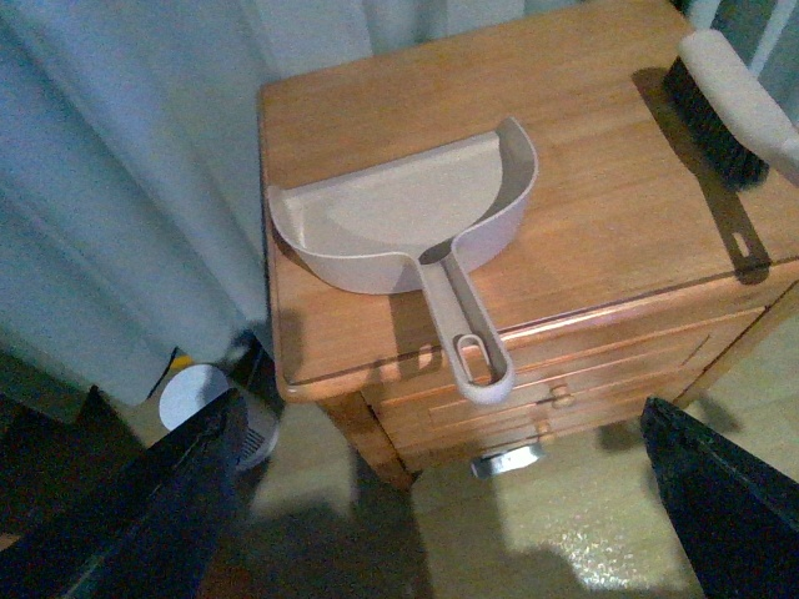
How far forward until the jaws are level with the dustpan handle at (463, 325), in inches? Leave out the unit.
7
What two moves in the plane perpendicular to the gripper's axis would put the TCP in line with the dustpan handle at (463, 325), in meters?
0.03 to the right; 0.09 down
